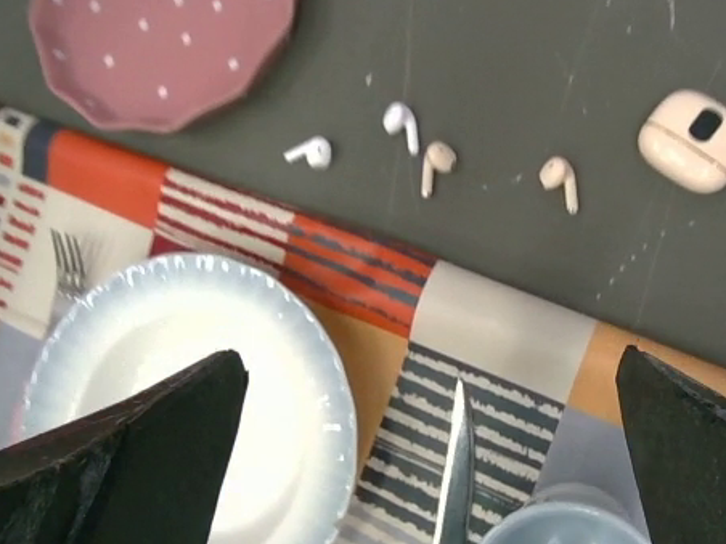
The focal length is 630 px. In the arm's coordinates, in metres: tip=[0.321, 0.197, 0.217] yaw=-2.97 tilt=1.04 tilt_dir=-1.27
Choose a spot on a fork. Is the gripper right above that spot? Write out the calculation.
Fork: at (69, 262)
Where the gripper would land: (507, 372)
Gap right in the picture ≈ -0.290 m
Gap up in the picture ≈ 0.071 m
Picture right, in the arm's axes = (cos(yaw), sin(yaw)) = (cos(-2.97), sin(-2.97)) = (-0.985, -0.171)
Picture up, in the arm's axes = (-sin(yaw), cos(yaw)) = (0.171, -0.985)
Move = gap right × picture right + gap up × picture up = -0.290 × (-0.985, -0.171) + 0.071 × (0.171, -0.985) = (0.298, -0.020) m
Goal = tip + move = (0.321, 0.197) + (0.298, -0.020) = (0.619, 0.177) m
Length of the move = √(0.298² + (-0.020)²) = 0.299 m
Lined up (within 0.02 m)? 0.299 ≥ 0.02, so no
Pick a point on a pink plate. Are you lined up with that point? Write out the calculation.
Pink plate: at (163, 8)
Where the gripper would land: (507, 372)
Gap right in the picture ≈ -0.228 m
Gap up in the picture ≈ 0.238 m
Picture right, in the arm's axes = (cos(yaw), sin(yaw)) = (cos(-2.97), sin(-2.97)) = (-0.985, -0.171)
Picture up, in the arm's axes = (-sin(yaw), cos(yaw)) = (0.171, -0.985)
Move = gap right × picture right + gap up × picture up = -0.228 × (-0.985, -0.171) + 0.238 × (0.171, -0.985) = (0.265, -0.195) m
Goal = tip + move = (0.321, 0.197) + (0.265, -0.195) = (0.586, 0.002) m
Length of the move = √(0.265² + (-0.195)²) = 0.329 m
Lined up (within 0.02 m)? 0.329 ≥ 0.02, so no
